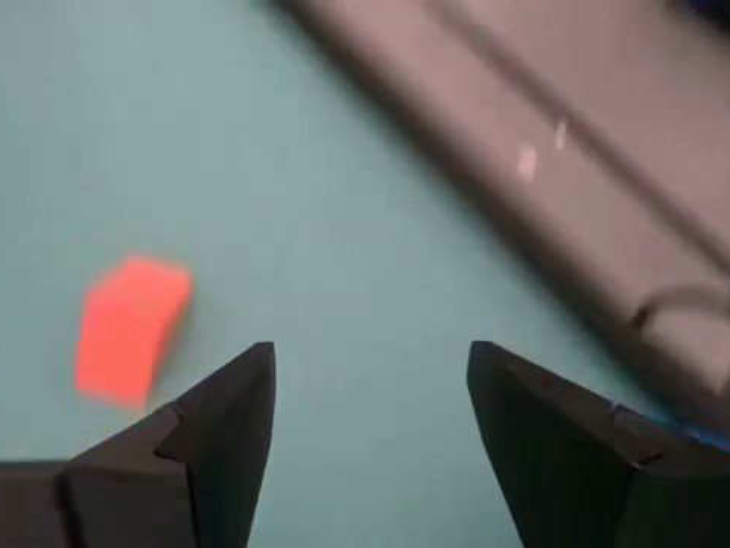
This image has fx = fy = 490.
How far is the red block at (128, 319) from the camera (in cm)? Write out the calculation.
Physical size ~ 6.0 cm
Edge pixels: (96, 397), (153, 261)
Size in pixels = sqrt((153 - 96)**2 + (397 - 261)**2) = 147 px
Depth = focal length * physical size / size in pixels = 490 * 6.0 / 147 = 20.0 cm
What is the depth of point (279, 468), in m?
0.190
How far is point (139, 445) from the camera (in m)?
0.061
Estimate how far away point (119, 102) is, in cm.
24.3
